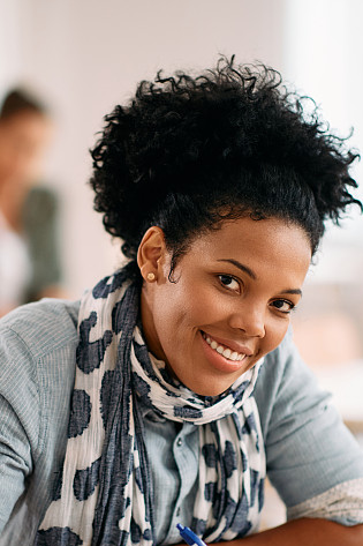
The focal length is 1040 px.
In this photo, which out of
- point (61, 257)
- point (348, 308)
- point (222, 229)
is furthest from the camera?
point (348, 308)

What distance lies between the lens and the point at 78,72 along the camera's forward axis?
662cm

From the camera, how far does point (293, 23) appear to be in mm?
6360

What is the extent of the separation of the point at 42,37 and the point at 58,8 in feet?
0.70

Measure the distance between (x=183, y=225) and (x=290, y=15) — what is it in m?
5.45

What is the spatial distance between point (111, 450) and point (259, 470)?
0.72 feet

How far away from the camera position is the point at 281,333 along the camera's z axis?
3.90 feet

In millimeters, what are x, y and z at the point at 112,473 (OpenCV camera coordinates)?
(-80, 233, 1194)

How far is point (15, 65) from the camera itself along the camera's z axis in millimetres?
6858

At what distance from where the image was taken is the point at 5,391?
1140 mm

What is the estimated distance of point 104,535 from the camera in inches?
46.6

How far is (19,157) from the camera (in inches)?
154

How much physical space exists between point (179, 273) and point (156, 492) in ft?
0.89

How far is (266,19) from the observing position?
646cm

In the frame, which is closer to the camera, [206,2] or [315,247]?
[315,247]

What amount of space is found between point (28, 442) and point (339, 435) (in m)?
0.43

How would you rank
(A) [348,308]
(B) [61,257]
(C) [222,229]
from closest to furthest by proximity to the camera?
(C) [222,229] → (B) [61,257] → (A) [348,308]

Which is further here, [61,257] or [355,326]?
[355,326]

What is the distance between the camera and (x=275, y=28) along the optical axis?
6.42 metres

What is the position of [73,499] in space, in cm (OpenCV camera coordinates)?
(-12, 26, 118)

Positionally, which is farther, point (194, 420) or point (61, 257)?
point (61, 257)

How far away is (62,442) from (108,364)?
11 cm

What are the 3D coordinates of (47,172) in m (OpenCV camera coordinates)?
(-0.86, -0.64, 6.67)
